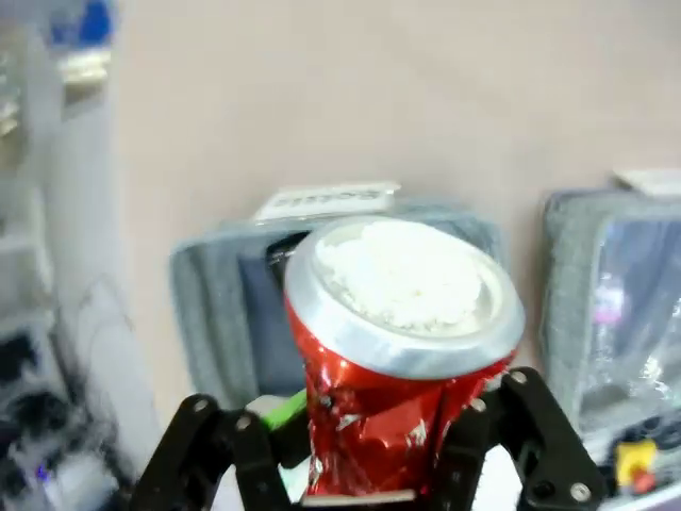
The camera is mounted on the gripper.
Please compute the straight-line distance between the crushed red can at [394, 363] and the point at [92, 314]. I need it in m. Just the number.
1.785
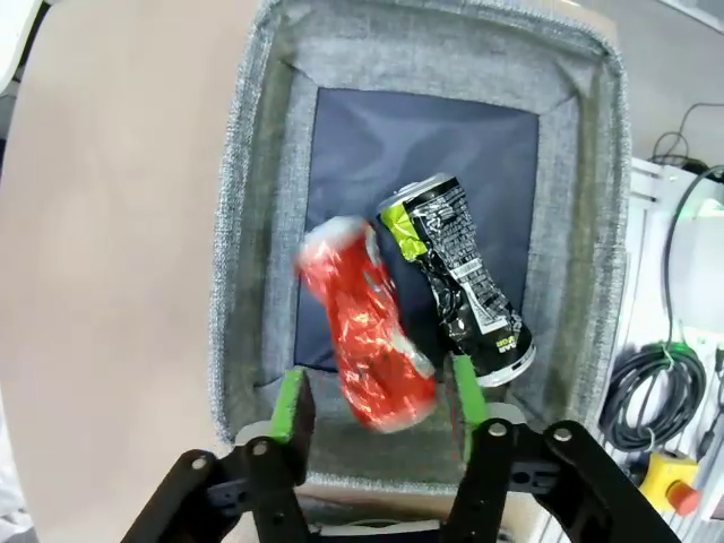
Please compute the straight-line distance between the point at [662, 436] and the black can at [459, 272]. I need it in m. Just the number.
0.420
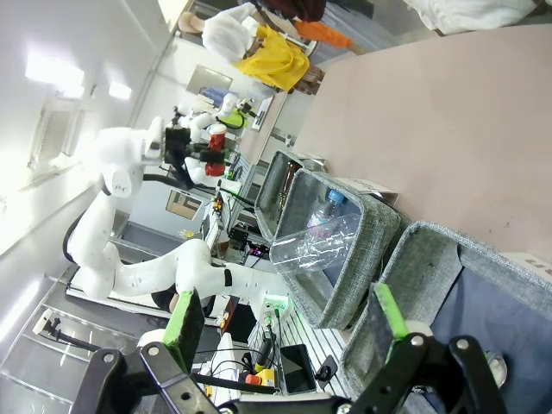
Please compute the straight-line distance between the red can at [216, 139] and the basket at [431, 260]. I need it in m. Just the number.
0.557
